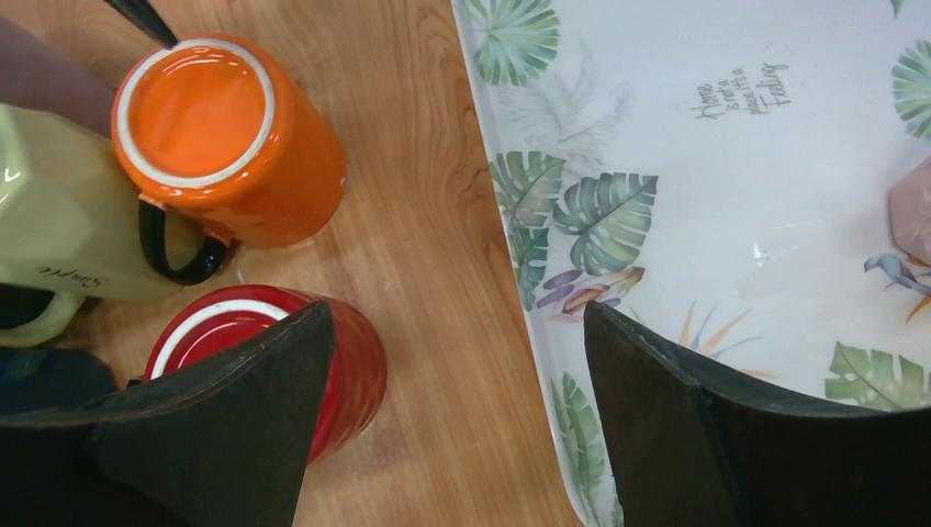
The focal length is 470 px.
### Is there more horizontal room between the leaf-printed tray seen at (706,129) and the right edge of the photo than between it and the left edge?
no

### If someone wants to set a spoon beside the mug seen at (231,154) on the side opposite the gripper, which side, right or left, in the camera's view should they use?
left

